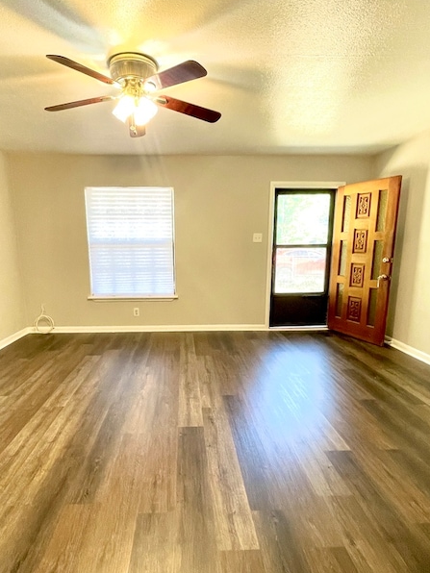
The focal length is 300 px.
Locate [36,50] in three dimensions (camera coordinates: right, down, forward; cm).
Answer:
(-111, -144, 191)

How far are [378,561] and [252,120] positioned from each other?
3.42m

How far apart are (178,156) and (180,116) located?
135 centimetres

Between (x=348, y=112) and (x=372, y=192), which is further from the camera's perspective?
(x=372, y=192)

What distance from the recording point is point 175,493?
59.8 inches

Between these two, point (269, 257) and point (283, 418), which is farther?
point (269, 257)

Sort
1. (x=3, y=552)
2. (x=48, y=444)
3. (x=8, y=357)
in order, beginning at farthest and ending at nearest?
1. (x=8, y=357)
2. (x=48, y=444)
3. (x=3, y=552)

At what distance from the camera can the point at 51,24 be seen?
5.59 ft

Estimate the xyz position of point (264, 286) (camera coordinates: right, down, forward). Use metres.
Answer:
(0.71, 0.04, 4.62)

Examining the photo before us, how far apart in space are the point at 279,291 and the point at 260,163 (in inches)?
73.5

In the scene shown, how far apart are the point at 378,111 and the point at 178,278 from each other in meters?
2.90

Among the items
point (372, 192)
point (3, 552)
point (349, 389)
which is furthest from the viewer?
point (372, 192)

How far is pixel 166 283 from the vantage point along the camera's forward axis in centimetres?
449

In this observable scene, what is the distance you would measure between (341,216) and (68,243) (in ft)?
12.7

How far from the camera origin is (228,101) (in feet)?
9.08

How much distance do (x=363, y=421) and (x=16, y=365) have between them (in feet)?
11.2

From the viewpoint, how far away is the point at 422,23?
190cm

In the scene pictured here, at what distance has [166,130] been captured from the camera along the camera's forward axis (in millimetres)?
3366

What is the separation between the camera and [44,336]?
418 centimetres

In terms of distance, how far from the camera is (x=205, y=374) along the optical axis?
3029 mm

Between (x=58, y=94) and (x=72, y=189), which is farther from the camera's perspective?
(x=72, y=189)

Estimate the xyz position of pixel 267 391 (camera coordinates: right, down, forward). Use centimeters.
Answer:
(47, 97, 272)

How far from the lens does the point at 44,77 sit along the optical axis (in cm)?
220
